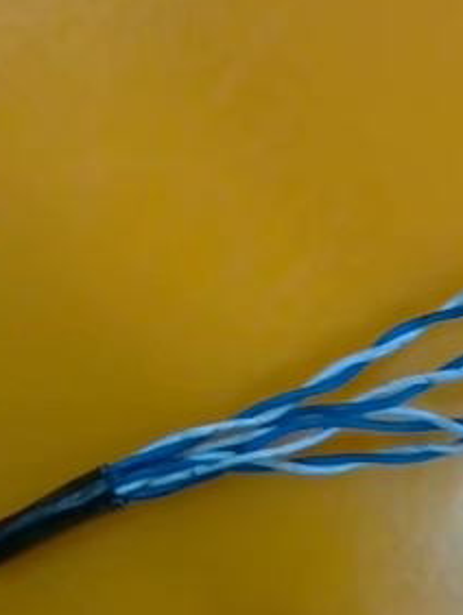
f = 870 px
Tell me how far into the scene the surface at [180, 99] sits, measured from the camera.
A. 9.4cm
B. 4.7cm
A
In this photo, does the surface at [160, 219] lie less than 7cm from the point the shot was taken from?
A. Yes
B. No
B
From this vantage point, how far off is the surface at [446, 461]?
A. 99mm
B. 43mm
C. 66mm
A
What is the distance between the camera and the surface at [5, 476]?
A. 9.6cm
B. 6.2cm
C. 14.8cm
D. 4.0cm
A
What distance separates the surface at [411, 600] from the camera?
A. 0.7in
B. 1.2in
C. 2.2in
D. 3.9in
D
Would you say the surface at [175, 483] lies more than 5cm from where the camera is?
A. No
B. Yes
B
